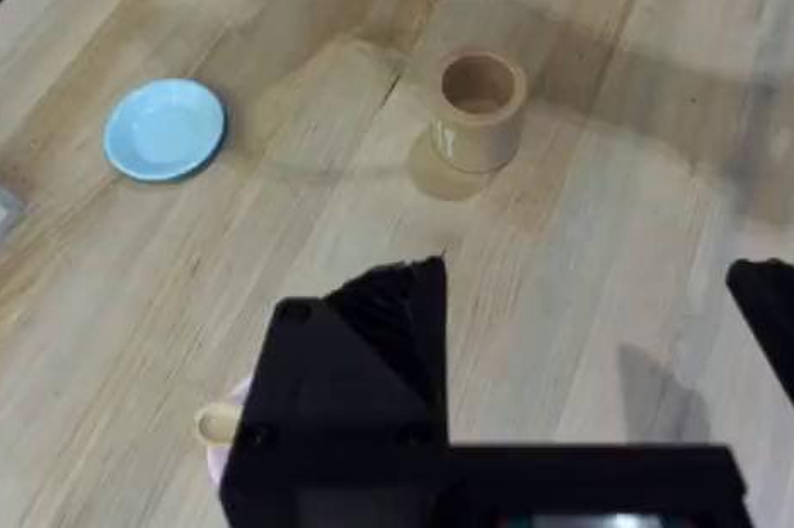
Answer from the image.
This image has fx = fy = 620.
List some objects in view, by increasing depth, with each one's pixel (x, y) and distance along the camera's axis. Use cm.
- pink bowl: [217, 457]; 32.4 cm
- wooden spoon: [217, 423]; 32.9 cm
- brown cup: [477, 125]; 35.7 cm
- light blue plate: [162, 130]; 42.2 cm

